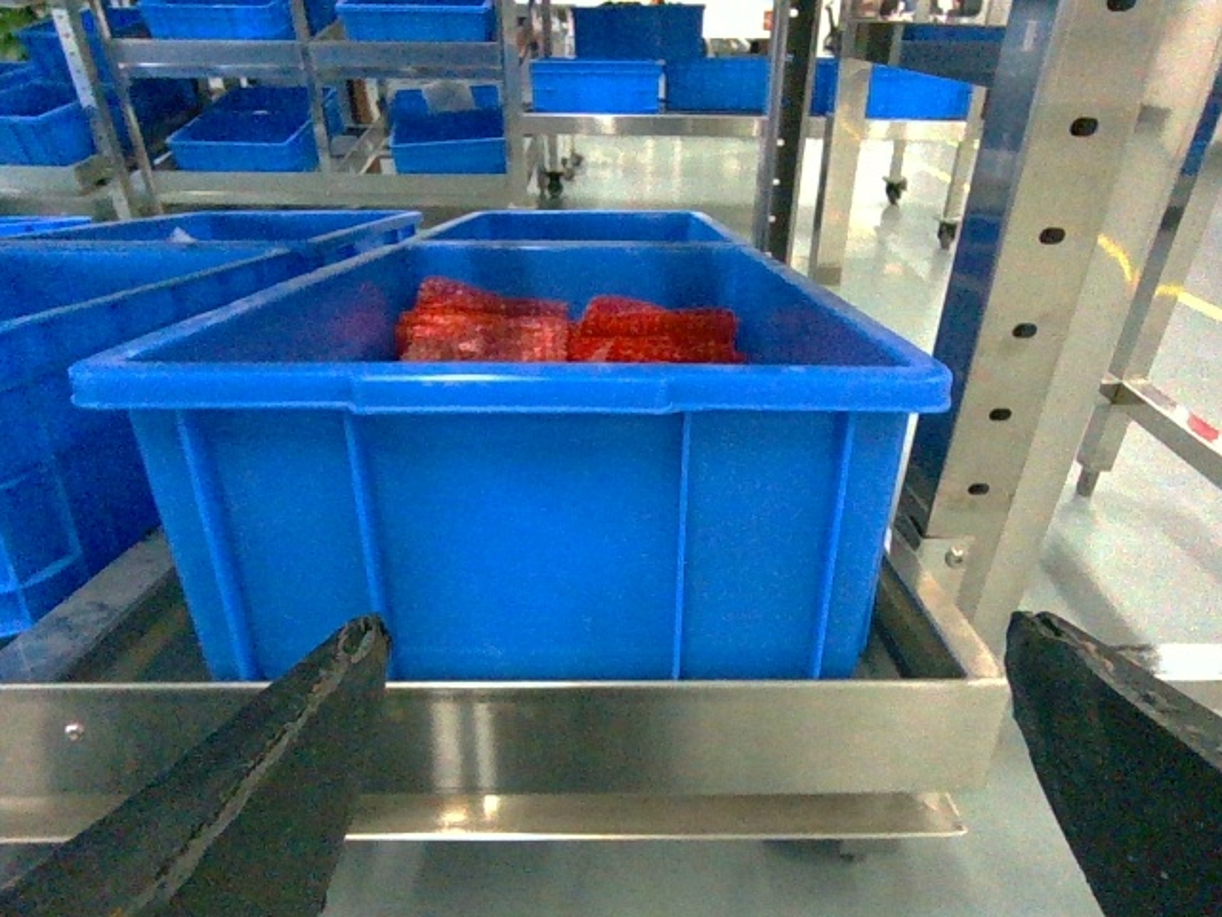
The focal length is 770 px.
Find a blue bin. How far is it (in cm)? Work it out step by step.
Position in the image: (545, 520)
Endpoints: (146, 460), (900, 460)
Apparent span = 900 - 146 = 754 px
Real span: about 31.3 cm
Depth = focal length * real span / apparent span = 770 * 31.3 / 754 = 32.0 cm
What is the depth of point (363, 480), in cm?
31.2
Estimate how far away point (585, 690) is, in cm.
35.1
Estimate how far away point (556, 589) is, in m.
0.341
